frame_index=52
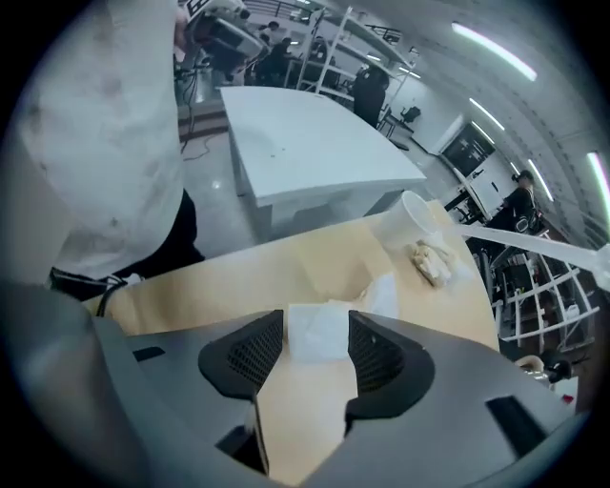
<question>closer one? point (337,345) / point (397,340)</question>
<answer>point (397,340)</answer>
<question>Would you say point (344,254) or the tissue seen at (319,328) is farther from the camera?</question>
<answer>point (344,254)</answer>
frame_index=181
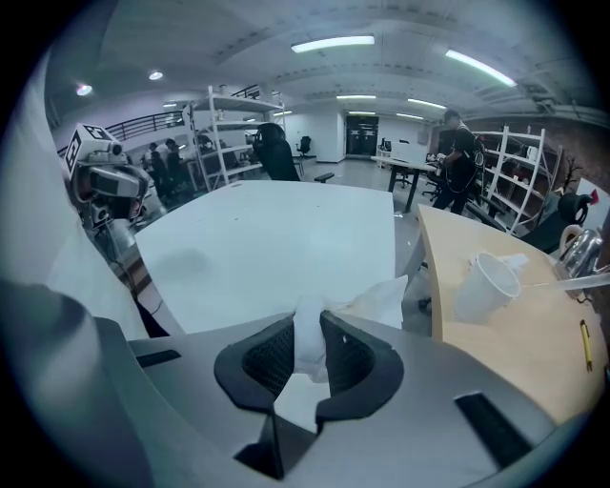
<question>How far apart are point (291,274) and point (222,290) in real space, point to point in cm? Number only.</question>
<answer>10.2</answer>
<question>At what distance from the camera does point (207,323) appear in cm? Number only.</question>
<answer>14.1</answer>
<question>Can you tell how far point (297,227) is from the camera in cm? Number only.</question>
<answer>29.9</answer>
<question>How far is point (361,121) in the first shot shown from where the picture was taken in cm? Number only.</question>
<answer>52.4</answer>
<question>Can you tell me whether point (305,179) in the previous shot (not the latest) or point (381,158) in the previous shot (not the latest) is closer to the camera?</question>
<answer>point (305,179) in the previous shot (not the latest)</answer>
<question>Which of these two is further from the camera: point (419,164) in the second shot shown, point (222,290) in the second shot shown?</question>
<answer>point (419,164) in the second shot shown</answer>
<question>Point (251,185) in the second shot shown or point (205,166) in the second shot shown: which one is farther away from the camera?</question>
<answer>point (205,166) in the second shot shown</answer>
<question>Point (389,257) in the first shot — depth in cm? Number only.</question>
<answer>19.8</answer>
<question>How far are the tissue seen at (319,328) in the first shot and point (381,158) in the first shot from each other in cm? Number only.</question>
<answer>44.3</answer>
